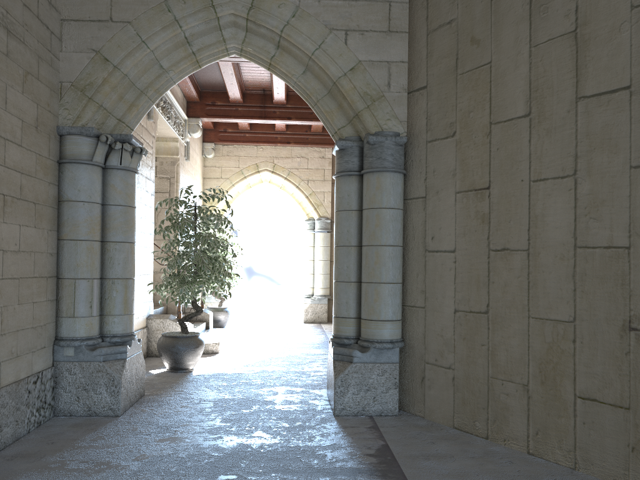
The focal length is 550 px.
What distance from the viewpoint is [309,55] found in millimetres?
3457

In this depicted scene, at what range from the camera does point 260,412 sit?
348 cm

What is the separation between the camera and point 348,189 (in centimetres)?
359

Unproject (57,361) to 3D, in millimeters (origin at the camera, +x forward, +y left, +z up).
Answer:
(3303, 1564, -571)

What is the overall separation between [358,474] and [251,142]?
7342 millimetres

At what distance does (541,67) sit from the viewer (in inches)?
107

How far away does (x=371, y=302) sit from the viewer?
344 centimetres

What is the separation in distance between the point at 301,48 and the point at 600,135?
6.08 ft

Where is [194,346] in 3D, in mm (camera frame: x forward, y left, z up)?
(4706, 1070, -686)

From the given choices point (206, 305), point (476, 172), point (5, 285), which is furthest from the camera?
point (206, 305)

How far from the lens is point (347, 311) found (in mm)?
3581

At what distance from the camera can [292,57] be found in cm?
357

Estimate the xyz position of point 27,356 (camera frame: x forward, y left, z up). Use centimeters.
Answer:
(298, 157, -49)

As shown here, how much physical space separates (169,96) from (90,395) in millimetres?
4085

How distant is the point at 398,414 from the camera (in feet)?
11.4

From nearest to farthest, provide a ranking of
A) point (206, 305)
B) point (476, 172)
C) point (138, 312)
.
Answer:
point (476, 172), point (138, 312), point (206, 305)

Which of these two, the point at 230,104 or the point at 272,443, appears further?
the point at 230,104

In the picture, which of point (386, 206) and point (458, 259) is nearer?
point (458, 259)

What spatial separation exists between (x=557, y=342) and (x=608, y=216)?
627 millimetres

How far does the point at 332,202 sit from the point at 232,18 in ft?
20.1

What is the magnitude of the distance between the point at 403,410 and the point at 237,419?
1.06 m

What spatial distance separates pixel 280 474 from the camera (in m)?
2.43

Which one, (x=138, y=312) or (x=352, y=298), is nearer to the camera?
(x=352, y=298)
